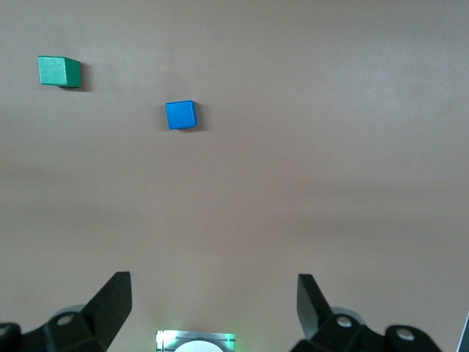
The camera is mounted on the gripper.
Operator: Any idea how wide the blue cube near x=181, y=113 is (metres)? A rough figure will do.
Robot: 0.05
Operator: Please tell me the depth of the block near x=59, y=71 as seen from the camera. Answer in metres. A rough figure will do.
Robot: 0.51
